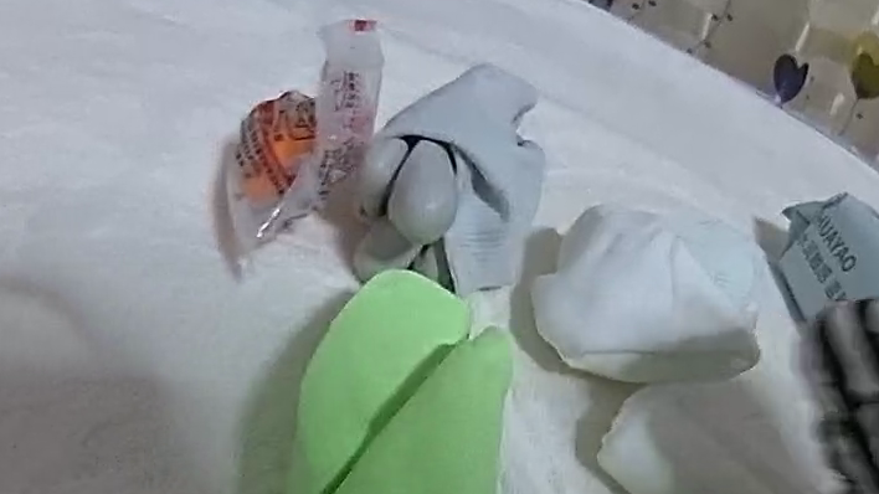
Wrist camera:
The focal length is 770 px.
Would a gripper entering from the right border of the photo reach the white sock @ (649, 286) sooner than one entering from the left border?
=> yes
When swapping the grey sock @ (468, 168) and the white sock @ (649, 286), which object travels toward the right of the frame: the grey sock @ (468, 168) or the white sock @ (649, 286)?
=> the grey sock
